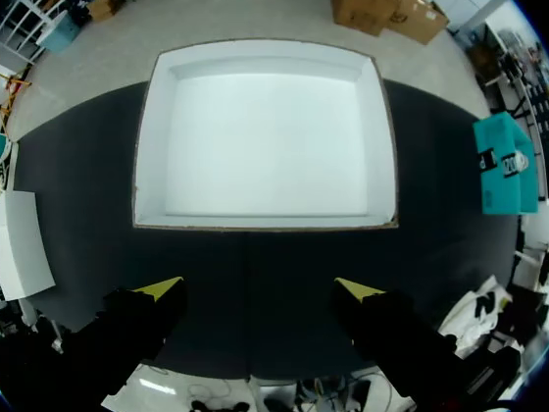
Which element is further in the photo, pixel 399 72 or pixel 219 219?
pixel 399 72

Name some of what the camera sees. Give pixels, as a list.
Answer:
- white box (265, 222)
- teal box (505, 164)

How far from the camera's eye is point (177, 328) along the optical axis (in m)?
0.34

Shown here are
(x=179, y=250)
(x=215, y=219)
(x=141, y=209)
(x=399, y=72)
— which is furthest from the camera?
(x=399, y=72)

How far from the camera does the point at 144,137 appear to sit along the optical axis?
24.8 cm

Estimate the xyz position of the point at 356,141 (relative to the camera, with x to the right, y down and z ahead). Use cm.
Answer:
(15.6, -12.0, 35.8)

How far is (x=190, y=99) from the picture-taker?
13.27 inches

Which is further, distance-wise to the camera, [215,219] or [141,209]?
[215,219]

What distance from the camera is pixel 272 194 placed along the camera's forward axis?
348mm

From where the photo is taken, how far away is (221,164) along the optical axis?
1.123ft

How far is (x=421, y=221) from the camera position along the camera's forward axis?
1.218 ft

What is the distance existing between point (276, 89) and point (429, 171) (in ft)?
1.24

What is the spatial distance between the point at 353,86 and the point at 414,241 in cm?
35.1

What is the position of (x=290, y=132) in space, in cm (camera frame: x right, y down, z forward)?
(3.0, -12.9, 35.0)

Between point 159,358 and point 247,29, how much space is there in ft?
3.13

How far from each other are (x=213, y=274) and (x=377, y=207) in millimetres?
308

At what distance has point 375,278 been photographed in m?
0.36

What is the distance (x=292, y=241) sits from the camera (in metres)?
0.35
